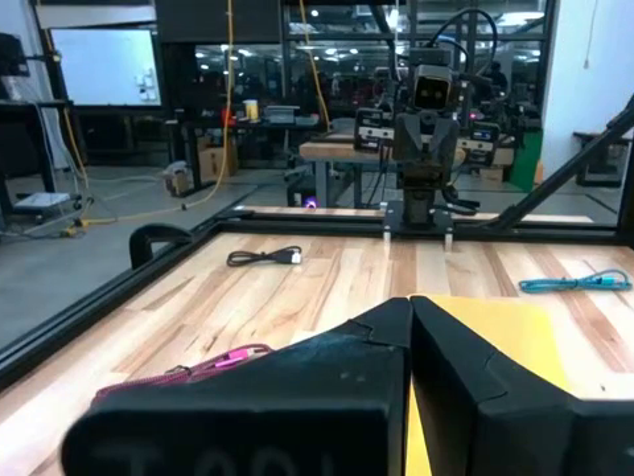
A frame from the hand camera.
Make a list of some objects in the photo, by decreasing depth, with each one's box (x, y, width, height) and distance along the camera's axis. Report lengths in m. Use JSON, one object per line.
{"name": "cardboard box", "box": [198, 143, 40, 39], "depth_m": 5.052}
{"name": "white display screen", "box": [52, 29, 109, 77], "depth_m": 4.653}
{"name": "cardboard box", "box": [165, 171, 24, 26], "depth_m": 4.628}
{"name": "yellow cup", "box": [243, 99, 17, 24], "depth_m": 4.449}
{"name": "black cable", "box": [227, 246, 75, 21], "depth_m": 0.653}
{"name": "teal cable", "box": [519, 270, 114, 24], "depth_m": 0.577}

